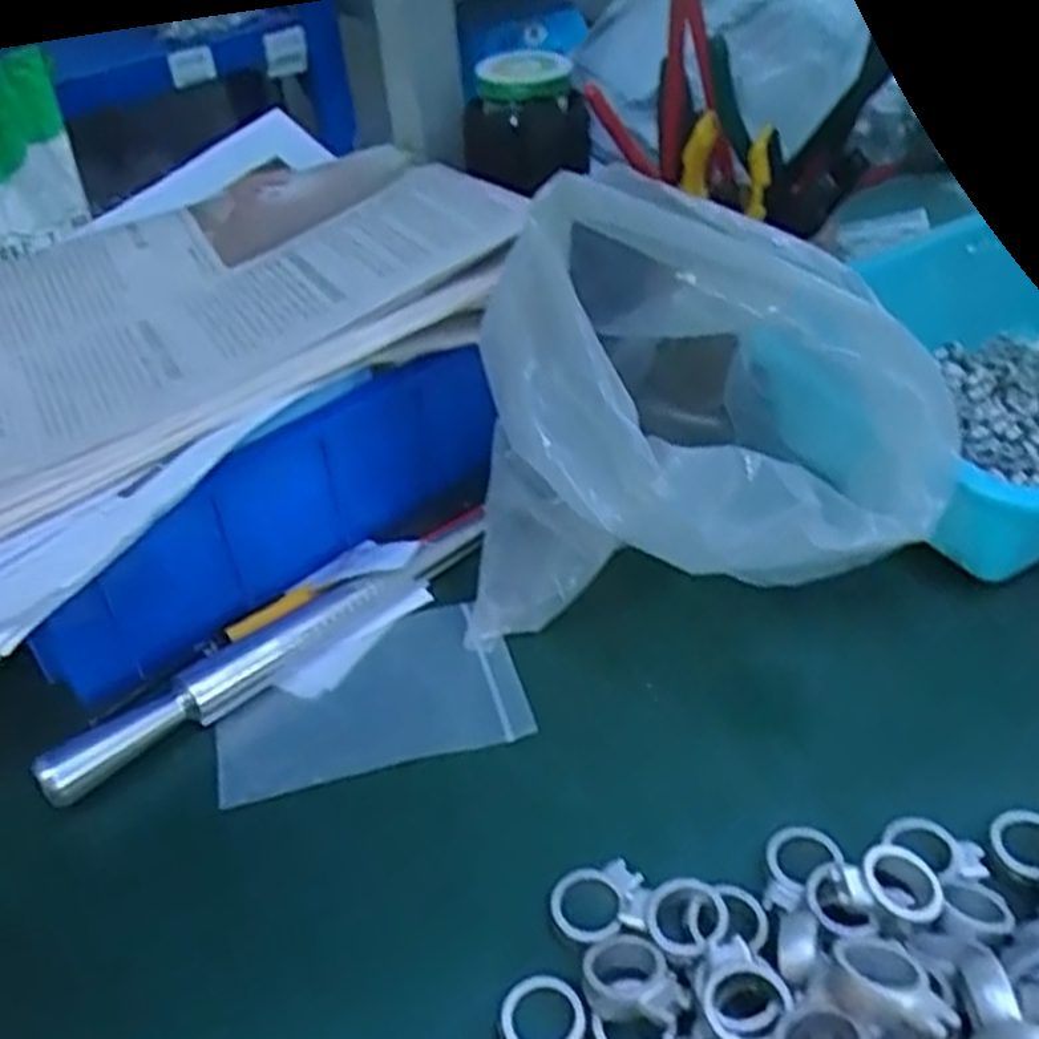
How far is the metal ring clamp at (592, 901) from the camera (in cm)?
34.2
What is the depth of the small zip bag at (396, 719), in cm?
42.3
